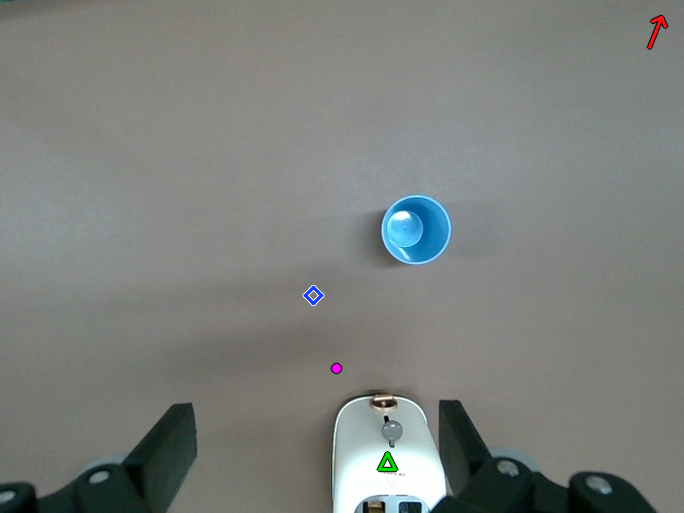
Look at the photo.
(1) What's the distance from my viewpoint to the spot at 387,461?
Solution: about 46.7 cm
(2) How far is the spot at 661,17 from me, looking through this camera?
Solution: about 56.7 cm
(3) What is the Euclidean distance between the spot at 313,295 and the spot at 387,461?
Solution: about 24.5 cm
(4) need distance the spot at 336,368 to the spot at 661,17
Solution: about 67.1 cm
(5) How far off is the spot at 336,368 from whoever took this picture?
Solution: about 62.0 cm
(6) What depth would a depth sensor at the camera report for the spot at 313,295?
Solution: about 61.0 cm
